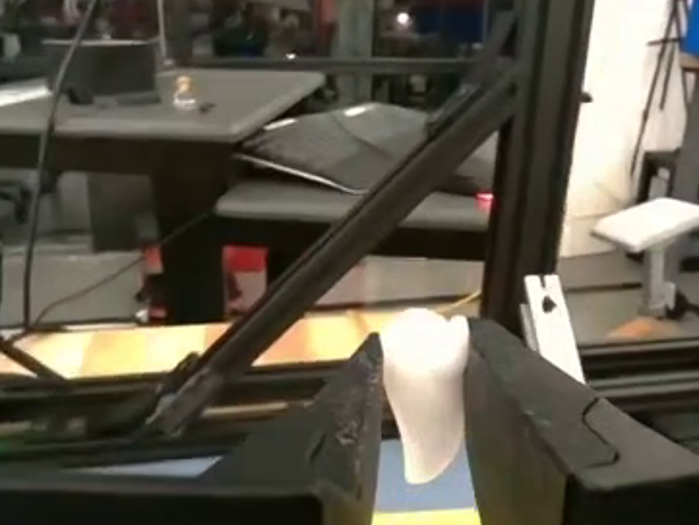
Where along the depth axis is pixel <686, 396>, counting from the camera in cm? No need to be exact.

About 44 cm.

From this vantage point, how far off is pixel <659, 291> in cm? No need to be exact.

About 129 cm.

distance from camera to pixel <43, 400> in cm? No need to be exact.

About 39 cm.

what depth is pixel <479, 22> at
Answer in cm. No need to be exact.

About 340 cm.

